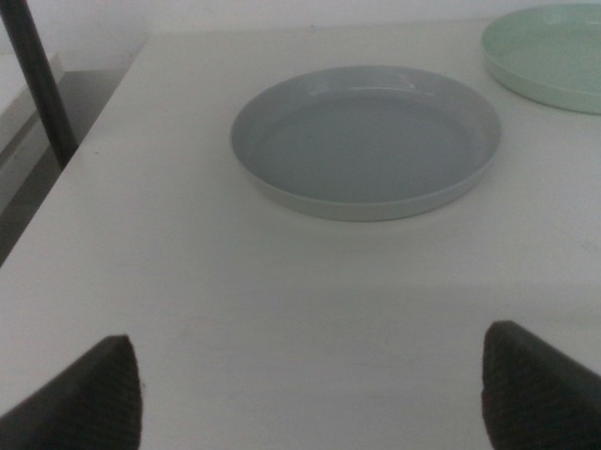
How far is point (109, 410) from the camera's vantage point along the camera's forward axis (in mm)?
101

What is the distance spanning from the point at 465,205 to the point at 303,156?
0.118 m

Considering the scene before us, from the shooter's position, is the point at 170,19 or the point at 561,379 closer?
the point at 561,379

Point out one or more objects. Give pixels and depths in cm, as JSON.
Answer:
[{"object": "green bowl", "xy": [597, 55], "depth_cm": 50.4}, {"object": "dark pole", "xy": [36, 81], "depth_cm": 40.4}, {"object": "grey bowl", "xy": [366, 140], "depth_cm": 41.4}]

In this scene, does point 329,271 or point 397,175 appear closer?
point 329,271

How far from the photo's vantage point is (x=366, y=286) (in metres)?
0.304

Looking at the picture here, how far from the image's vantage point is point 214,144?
0.427 m

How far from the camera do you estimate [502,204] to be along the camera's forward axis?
349 millimetres

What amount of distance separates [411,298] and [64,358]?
0.581 ft

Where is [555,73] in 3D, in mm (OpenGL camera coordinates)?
(215, 129, -483)

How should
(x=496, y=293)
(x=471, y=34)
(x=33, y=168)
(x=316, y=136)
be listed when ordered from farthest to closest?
1. (x=471, y=34)
2. (x=33, y=168)
3. (x=316, y=136)
4. (x=496, y=293)

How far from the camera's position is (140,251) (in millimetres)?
338

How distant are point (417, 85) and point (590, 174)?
159mm

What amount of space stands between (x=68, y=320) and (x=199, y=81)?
0.935 ft

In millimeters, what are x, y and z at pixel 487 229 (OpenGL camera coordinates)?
(109, -3, -333)

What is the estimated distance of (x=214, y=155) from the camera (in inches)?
16.32

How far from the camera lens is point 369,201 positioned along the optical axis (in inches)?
14.14

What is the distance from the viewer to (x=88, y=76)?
64.2 cm
